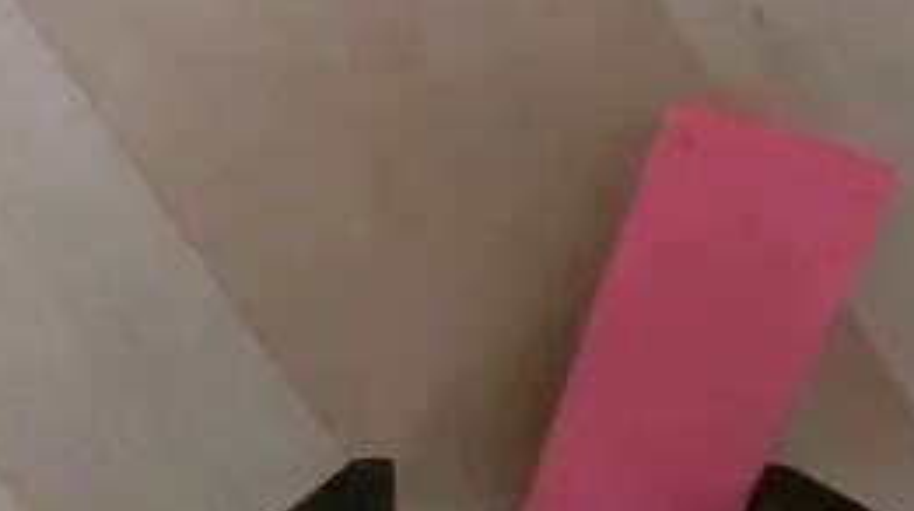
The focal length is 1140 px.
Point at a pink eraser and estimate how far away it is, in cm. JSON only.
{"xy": [698, 369], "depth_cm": 9.4}
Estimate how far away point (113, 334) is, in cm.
10.7
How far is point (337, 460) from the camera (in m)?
0.11
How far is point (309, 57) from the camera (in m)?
0.10
